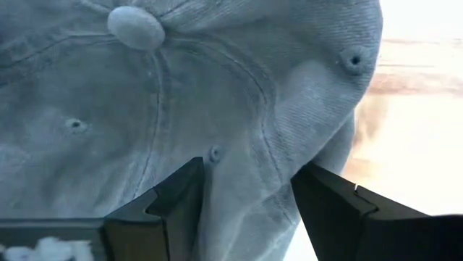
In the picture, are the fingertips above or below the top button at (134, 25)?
below
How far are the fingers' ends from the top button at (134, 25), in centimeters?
8.0 cm
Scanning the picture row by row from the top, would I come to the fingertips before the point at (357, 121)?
no
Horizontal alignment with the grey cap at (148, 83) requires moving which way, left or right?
left
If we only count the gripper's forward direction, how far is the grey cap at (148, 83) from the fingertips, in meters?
0.013 m
